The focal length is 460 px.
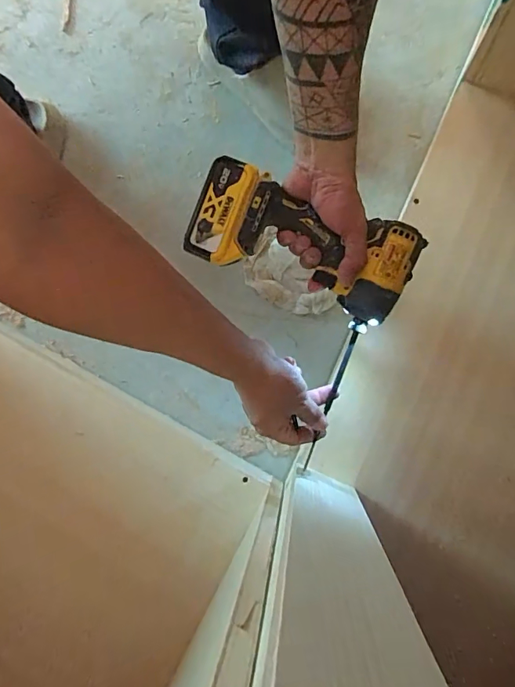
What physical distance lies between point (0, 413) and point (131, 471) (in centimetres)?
20.4

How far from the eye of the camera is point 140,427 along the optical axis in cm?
64.2

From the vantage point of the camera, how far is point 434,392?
23.78 inches

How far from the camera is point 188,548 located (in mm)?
612

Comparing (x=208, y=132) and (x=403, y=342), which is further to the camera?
(x=208, y=132)

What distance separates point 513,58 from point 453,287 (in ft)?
0.989

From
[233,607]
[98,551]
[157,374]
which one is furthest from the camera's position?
[157,374]

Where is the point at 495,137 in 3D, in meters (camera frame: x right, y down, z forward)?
(0.332, -0.288, 0.621)

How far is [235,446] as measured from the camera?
0.688 metres

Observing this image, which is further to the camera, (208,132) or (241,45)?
(208,132)

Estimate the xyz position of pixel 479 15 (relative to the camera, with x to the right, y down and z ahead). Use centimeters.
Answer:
(35.3, -52.3, 70.1)

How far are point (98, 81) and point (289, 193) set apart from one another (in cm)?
48.6

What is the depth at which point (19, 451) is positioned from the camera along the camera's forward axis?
0.657 meters

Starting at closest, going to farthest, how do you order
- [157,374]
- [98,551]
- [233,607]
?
[233,607]
[98,551]
[157,374]

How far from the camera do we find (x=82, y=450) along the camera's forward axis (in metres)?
0.645

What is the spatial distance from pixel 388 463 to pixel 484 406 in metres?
0.148

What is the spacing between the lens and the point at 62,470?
2.141 feet

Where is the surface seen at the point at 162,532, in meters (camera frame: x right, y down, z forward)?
(-0.125, 0.249, 0.623)

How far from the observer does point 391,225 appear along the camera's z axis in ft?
1.617

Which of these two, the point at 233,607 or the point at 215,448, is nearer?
the point at 233,607

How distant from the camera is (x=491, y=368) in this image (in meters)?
0.603

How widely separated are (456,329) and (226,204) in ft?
1.139

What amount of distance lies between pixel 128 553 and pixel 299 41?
62.7 centimetres
